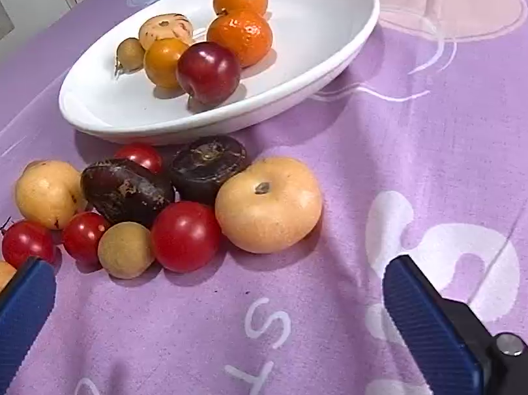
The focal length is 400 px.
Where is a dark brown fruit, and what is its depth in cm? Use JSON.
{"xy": [208, 162], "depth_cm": 20.1}
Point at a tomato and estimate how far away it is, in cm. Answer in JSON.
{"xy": [186, 232], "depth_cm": 16.6}
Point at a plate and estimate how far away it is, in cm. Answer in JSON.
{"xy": [323, 12], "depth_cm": 30.9}
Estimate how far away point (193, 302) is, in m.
0.165
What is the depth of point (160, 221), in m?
0.173
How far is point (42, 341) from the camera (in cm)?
17.1
